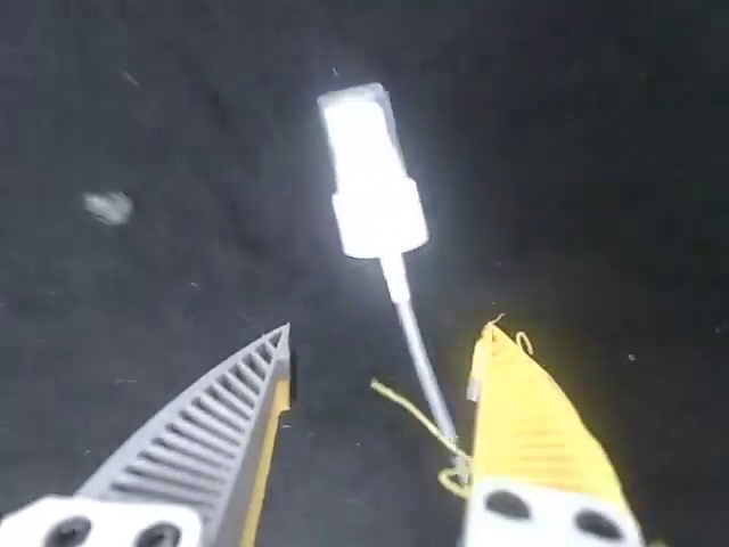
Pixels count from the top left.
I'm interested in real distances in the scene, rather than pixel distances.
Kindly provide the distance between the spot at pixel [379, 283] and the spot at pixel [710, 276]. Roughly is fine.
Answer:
The spot at pixel [379, 283] and the spot at pixel [710, 276] sit about 10 cm from each other.
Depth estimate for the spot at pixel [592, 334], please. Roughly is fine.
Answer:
The spot at pixel [592, 334] lies at roughly 17 cm from the camera.
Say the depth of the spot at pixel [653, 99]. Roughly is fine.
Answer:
The spot at pixel [653, 99] lies at roughly 14 cm from the camera.
